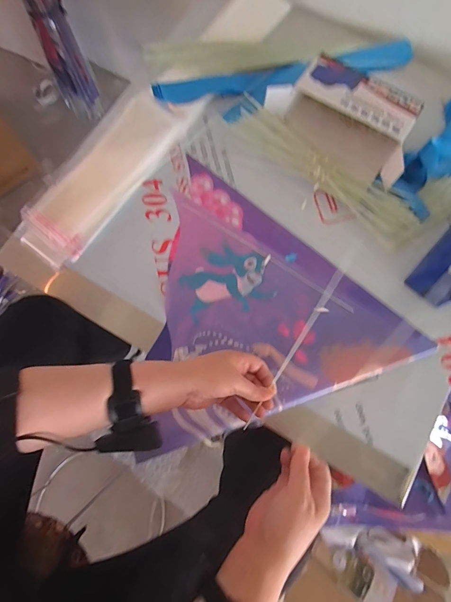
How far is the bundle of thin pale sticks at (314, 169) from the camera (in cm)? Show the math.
Edge pixels: (245, 115), (413, 231)
Physical size: about 38.2 cm
Size in the image = sqrt((413 - 245)^2 + (231 - 115)^2) = 204 px
Focal length: about 330 px
Distance from the camera = focal length * physical size / size in the image = 330 * 38.2 / 204 = 61.8 cm
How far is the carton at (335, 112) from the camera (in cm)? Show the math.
Edge pixels: (268, 97), (404, 165)
Physical size: about 28.0 cm
Size in the image = sqrt((404 - 268)^2 + (165 - 97)^2) = 152 px
Distance from the camera = focal length * physical size / size in the image = 330 * 28.0 / 152 = 60.8 cm
